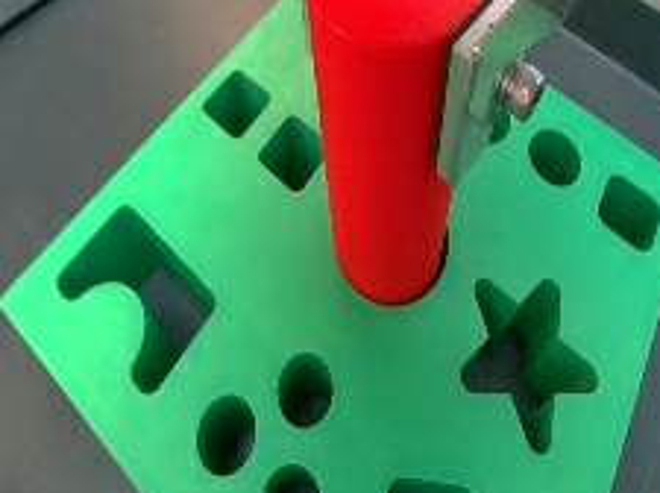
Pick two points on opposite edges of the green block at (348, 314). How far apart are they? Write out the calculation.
Real span ≈ 24.0 cm
Edges: (84, 213), (630, 422)
Span in pixels = √((630 - 84)² + (422 - 213)²) = 585 px
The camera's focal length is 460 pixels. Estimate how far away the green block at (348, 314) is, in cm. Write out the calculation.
Distance from the camera = focal length · real span / span in pixels = 460 · 24.0 / 585 = 18.9 cm
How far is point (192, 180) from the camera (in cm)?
21.4
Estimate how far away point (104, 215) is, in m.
0.20
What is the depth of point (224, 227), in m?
0.20
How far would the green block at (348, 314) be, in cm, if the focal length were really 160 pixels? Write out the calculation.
Distance from the camera = focal length · real span / span in pixels = 160 · 24.0 / 585 = 6.6 cm
